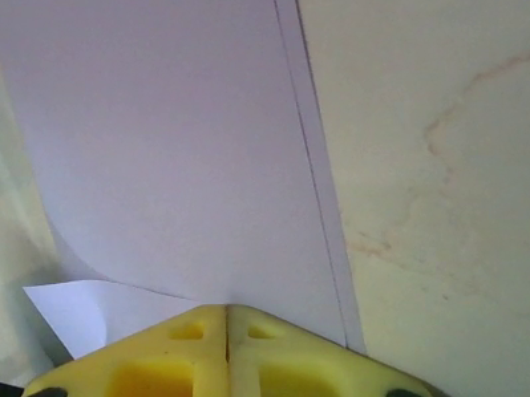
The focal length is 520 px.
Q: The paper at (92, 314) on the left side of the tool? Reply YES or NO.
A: YES
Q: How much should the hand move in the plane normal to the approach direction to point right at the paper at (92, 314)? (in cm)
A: 3.7 centimetres to the left / 3.3 centimetres down
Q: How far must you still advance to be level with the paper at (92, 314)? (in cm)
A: around 3.7 centimetres
